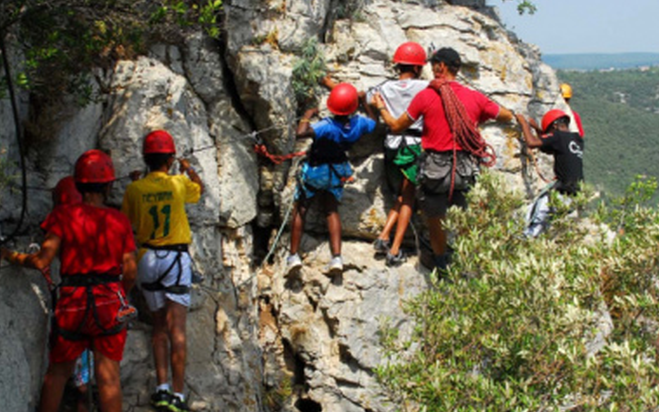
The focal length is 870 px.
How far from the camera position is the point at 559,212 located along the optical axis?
788cm

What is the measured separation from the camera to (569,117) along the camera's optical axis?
10.8 m

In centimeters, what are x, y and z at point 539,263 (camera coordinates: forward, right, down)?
(638, 155, 42)

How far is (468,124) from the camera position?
9.39 meters

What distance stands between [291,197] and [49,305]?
3448mm

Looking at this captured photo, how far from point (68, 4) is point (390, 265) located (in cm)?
457

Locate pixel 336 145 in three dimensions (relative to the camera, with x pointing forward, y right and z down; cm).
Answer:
(968, 8, -67)

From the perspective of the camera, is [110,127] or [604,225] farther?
[110,127]

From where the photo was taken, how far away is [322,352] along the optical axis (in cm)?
997

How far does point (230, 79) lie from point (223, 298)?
2.63m

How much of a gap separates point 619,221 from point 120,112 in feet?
16.8

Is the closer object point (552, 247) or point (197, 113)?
point (552, 247)

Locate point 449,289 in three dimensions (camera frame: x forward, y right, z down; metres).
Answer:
(6.97, 0.97, 0.67)

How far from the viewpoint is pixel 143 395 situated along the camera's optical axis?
8.54 meters

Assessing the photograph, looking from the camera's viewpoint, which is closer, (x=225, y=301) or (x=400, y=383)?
(x=400, y=383)

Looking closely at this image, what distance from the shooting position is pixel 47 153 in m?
8.64

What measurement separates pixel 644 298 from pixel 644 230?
698 mm

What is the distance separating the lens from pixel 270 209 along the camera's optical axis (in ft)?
34.9

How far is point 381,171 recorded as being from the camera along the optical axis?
10.5 m

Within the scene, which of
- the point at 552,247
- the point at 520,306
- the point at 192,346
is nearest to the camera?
the point at 520,306

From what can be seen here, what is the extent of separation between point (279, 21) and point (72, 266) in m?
4.47

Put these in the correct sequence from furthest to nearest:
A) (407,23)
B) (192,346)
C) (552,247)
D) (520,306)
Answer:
(407,23)
(192,346)
(552,247)
(520,306)

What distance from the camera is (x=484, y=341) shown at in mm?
6221
